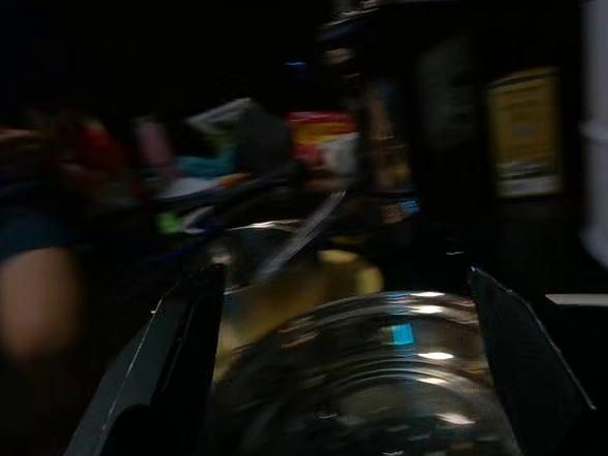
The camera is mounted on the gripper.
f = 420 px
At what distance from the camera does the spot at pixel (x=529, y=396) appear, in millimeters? 79 millimeters
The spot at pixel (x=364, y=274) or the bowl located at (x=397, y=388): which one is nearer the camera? the bowl located at (x=397, y=388)
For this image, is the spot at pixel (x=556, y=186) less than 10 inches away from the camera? no
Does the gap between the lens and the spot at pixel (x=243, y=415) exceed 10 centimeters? yes
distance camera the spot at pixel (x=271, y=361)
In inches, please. 9.2 inches
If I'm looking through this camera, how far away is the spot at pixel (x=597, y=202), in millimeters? 330 millimeters
